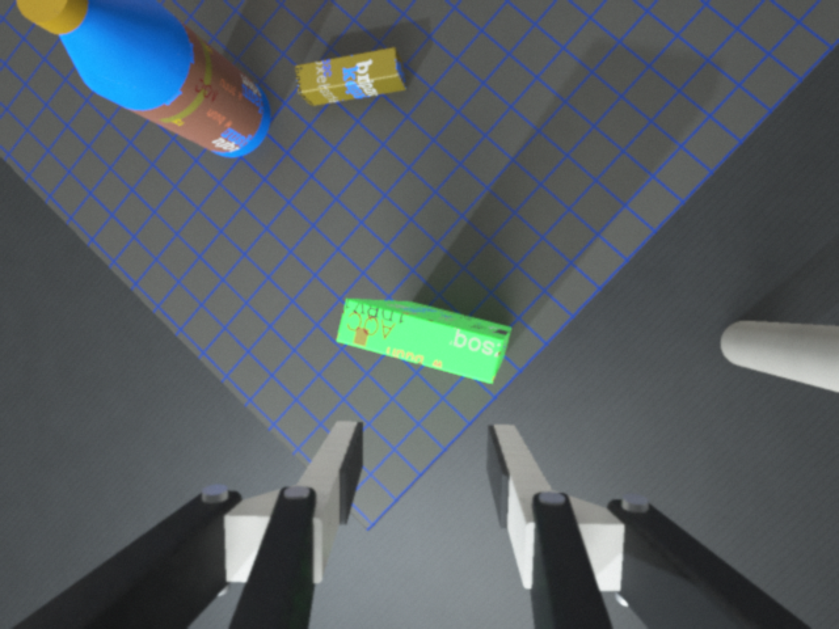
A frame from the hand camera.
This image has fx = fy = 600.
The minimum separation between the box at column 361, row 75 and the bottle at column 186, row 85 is 3.5 cm.
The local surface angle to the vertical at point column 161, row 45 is 27°.
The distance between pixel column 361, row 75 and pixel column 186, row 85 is 12.6 cm.
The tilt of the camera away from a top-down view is 10°.
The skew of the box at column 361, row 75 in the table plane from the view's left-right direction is 6°.
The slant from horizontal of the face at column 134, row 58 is 63°.
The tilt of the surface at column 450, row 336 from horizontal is 0°.
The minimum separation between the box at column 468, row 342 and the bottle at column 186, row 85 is 17.9 cm.
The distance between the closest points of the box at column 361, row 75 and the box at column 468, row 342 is 16.3 cm.
